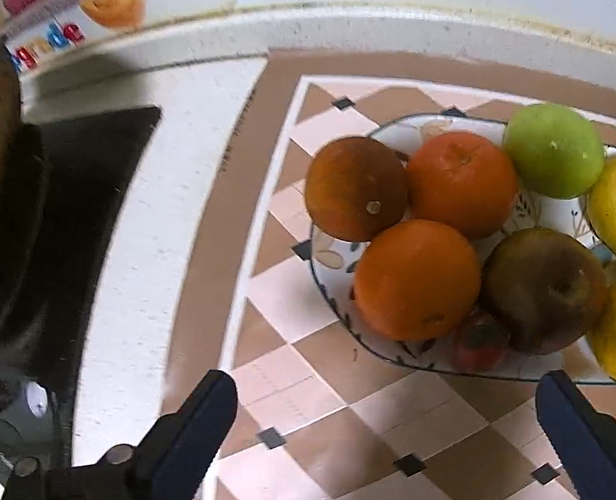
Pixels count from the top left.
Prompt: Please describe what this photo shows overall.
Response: A decorated plate of mixed fruit, in orange, green, brown and yellow, sits on a surface with a brown and pale diamond pattern. A pale speckled counter with a black area is on the left, and two dark gripper fingers reach in from the bottom.

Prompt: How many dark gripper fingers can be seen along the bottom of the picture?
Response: Two gripper fingers can be seen.

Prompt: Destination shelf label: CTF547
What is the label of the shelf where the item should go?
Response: The item should go to the shelf labelled CTF547.

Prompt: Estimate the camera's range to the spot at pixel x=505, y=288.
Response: 16 cm

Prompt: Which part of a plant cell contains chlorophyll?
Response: The chloroplast

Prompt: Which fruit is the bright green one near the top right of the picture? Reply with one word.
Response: Apple

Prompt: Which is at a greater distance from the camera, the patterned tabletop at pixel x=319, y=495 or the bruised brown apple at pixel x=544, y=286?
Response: the patterned tabletop

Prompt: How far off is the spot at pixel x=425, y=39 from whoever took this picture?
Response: 26 cm

